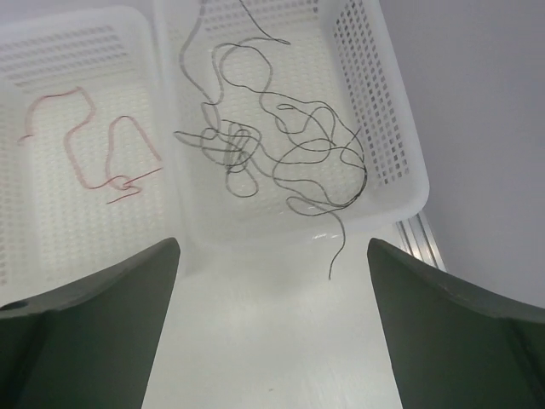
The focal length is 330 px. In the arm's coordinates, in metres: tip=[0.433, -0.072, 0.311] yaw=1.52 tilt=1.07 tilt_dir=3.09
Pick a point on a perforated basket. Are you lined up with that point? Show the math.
Perforated basket: pixel (339, 63)
Going straight down, the gripper lands at: (273, 263)
Offset right in the image ≈ 0.096 m
Offset up in the image ≈ 0.289 m
Image right, in the arm's axes = (cos(yaw), sin(yaw)) = (cos(1.52), sin(1.52)) = (0.051, 0.999)
Image up, in the arm's axes = (-sin(yaw), cos(yaw)) = (-0.999, 0.051)
Move = offset right × image right + offset up × image up = 0.096 × (0.051, 0.999) + 0.289 × (-0.999, 0.051) = (-0.284, 0.111) m
New position = tip + move = (0.433, -0.072) + (-0.284, 0.111) = (0.149, 0.039) m
Distance to move = √((-0.284)² + 0.111²) = 0.305 m
Lined up (within 0.02 m)? 0.305 ≥ 0.02, so no
